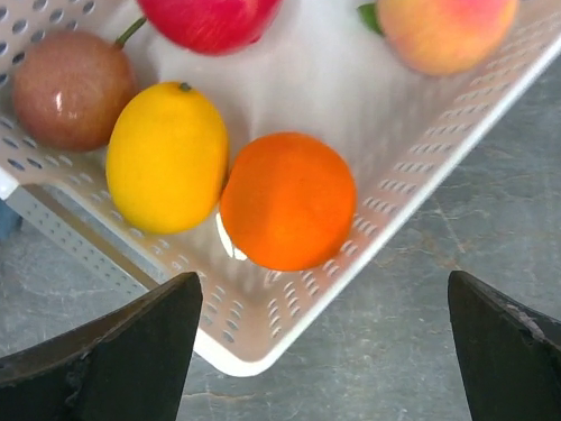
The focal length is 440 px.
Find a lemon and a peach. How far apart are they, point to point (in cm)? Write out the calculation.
Lemon: at (166, 163), depth ~ 21.4 cm
Peach: at (445, 7), depth ~ 22.5 cm
Difference in the image plane ~ 16.2 cm
Depth difference = 22.5 - 21.4 = 1.1 cm
Straight-line distance = sqrt(difference in the image plane**2 + depth difference**2) = sqrt(16.2**2 + 1.1**2) = 16.2 cm
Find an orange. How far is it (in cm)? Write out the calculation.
Position in the image: (288, 202)
Opposite edges: (265, 266), (314, 138)
Size in the image = sqrt((314 - 265)**2 + (266 - 138)**2) = 137 px
Real size ~ 7.2 cm
Distance = focal length * real size / size in the image = 440 * 7.2 / 137 = 23.1 cm
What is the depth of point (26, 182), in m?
0.198
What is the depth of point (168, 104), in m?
0.213
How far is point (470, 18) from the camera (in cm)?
22.6
